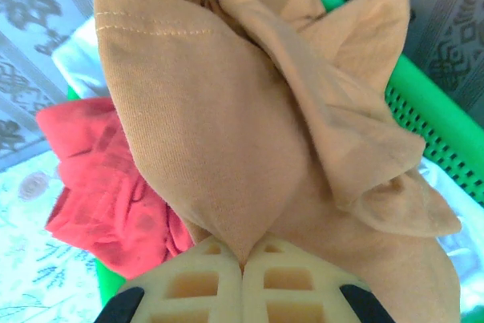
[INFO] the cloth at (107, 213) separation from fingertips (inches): 5.2
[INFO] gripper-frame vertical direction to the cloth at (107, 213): down
